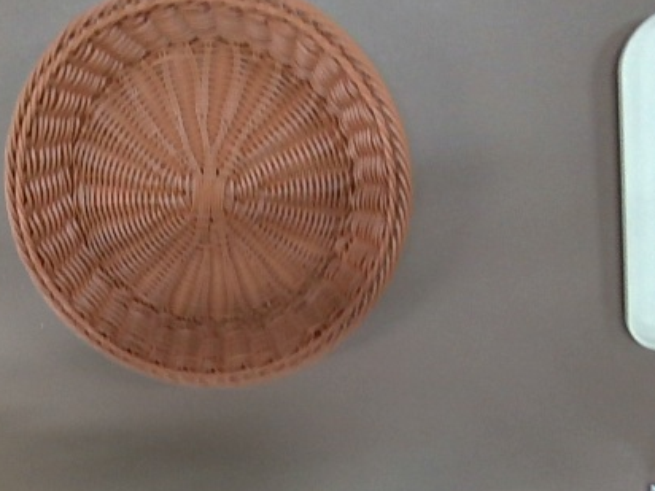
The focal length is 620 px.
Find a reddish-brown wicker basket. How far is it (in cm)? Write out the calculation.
Pixel: (209, 175)
Opposite edges: (7, 180), (410, 180)
Span in the image = 410 - 7 = 403 px
Real span ≈ 28.6 cm
Depth = focal length * real span / span in the image = 620 * 28.6 / 403 = 44.0 cm
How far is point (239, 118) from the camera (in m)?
0.460
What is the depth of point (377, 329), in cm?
53.6
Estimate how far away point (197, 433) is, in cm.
58.3
